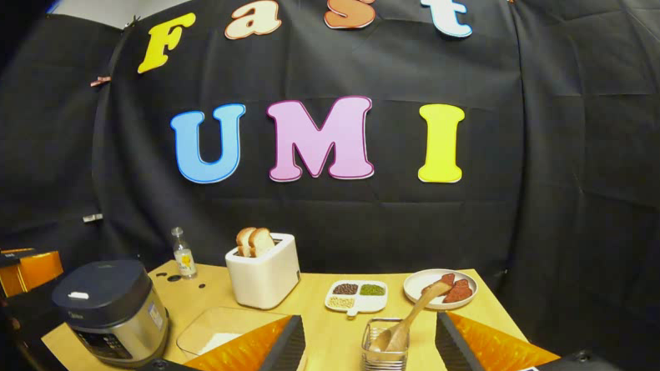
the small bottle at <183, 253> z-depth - 31.5 inches.
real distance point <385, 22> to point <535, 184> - 37.1 inches.
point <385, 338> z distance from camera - 15.1 inches.
